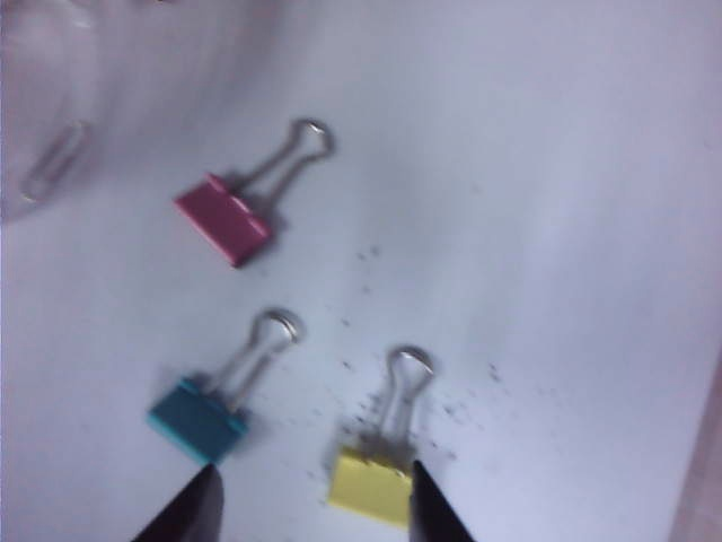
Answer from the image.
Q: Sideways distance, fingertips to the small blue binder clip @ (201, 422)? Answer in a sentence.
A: With respect to the gripper tips, the lateral displacement of the small blue binder clip @ (201, 422) is 1.6 in left.
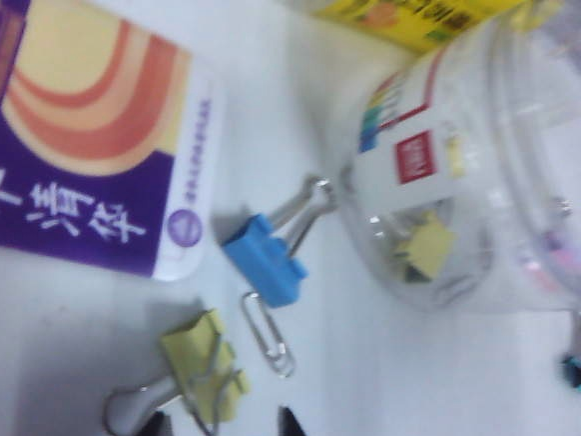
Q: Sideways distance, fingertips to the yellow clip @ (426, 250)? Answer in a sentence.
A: With respect to the gripper tips, the lateral displacement of the yellow clip @ (426, 250) is 2.3 in right.
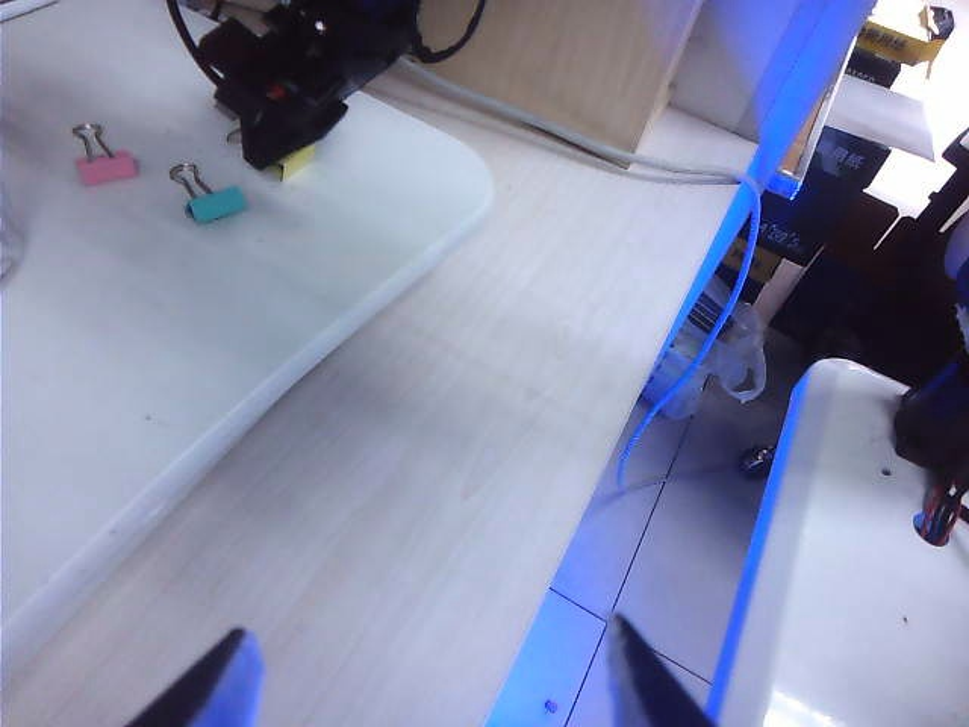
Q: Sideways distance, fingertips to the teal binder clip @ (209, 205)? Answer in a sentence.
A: With respect to the gripper tips, the lateral displacement of the teal binder clip @ (209, 205) is 5.3 in left.
